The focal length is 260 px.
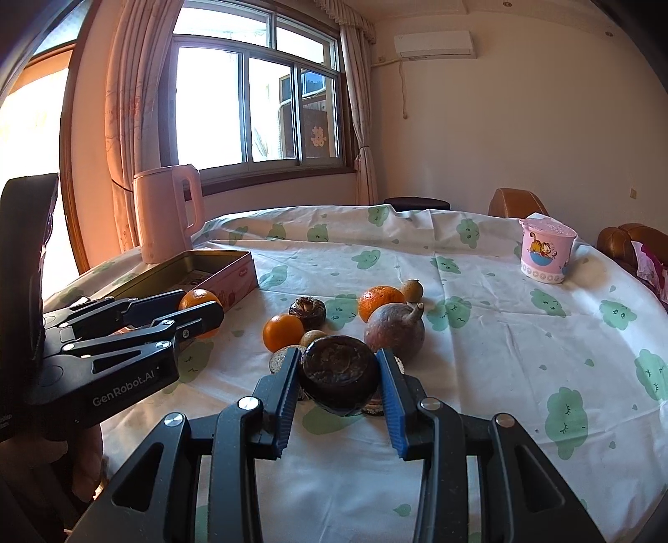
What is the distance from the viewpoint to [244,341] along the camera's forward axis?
0.753 feet

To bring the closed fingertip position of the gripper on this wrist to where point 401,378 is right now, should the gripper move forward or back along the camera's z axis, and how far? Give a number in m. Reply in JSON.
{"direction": "back", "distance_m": 0.041}

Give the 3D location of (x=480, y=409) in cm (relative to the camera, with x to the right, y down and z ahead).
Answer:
(9.8, 8.4, 14.1)

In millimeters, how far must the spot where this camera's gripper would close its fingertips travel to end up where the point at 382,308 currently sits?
78

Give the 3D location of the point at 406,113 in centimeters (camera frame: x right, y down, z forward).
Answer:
(69.8, -174.7, 207.6)

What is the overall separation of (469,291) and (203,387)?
0.304 m

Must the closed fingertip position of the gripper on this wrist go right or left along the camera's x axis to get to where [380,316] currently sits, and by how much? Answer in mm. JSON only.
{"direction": "right", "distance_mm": 31}

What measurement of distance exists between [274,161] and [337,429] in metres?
1.822

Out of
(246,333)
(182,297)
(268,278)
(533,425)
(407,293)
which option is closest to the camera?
(533,425)

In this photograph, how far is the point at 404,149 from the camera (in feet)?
7.413

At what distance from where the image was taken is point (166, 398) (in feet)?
0.524

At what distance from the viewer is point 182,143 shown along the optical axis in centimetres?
106.9

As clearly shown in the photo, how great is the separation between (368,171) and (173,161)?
1.774m

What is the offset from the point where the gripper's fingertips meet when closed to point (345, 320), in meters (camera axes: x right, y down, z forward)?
(0.007, -0.004, 0.128)

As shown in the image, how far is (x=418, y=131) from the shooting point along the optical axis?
2102 mm

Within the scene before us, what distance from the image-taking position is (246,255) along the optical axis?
31.3cm

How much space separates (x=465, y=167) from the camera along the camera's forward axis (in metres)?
2.017

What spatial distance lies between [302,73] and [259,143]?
0.843 m

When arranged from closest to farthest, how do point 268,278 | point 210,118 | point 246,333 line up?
1. point 246,333
2. point 268,278
3. point 210,118

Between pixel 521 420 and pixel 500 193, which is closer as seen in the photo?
pixel 521 420

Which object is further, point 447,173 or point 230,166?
point 447,173

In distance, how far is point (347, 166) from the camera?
2270mm

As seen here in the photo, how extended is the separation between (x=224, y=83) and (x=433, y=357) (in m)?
1.828

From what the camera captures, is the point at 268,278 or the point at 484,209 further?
the point at 484,209

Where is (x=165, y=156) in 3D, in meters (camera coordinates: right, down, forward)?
(-0.861, -0.658, 0.949)

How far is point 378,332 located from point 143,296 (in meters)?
0.334

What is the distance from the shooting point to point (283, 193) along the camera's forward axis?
1686 mm
